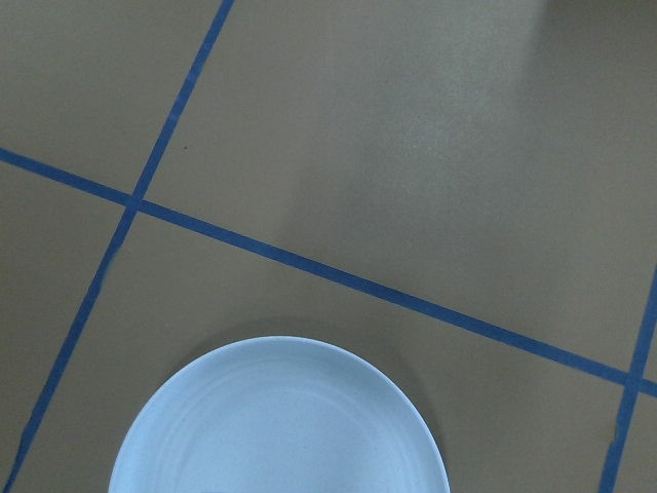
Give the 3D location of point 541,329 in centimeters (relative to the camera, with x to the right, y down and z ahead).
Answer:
(15.7, 6.3, 35.2)

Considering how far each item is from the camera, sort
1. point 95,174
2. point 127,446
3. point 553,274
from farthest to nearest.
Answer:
point 95,174 → point 553,274 → point 127,446

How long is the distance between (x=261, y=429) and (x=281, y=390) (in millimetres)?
31

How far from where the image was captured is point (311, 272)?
36.6 cm

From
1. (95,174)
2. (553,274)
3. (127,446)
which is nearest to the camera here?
(127,446)

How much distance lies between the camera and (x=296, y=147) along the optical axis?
384 mm

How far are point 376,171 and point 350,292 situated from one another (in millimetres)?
98

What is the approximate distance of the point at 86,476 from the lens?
0.35m

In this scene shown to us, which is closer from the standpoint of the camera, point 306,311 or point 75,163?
point 306,311

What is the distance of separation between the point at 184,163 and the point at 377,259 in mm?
174

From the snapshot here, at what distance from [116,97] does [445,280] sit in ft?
1.01

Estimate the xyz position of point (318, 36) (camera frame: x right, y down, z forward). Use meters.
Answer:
(-0.009, -0.176, 0.401)

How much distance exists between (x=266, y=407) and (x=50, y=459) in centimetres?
16.4

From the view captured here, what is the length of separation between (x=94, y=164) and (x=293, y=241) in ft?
0.58

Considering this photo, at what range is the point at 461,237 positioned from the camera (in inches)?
14.42

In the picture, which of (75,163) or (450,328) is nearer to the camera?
(450,328)

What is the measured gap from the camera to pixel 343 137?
38.4cm

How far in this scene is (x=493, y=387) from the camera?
1.138 feet

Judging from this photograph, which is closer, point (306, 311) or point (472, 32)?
point (306, 311)

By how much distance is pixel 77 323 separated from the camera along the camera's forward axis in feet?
1.20

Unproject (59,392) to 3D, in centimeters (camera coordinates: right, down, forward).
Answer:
(-20.4, 11.1, 35.6)

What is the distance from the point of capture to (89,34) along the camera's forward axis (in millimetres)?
409

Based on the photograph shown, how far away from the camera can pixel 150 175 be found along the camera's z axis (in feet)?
1.26
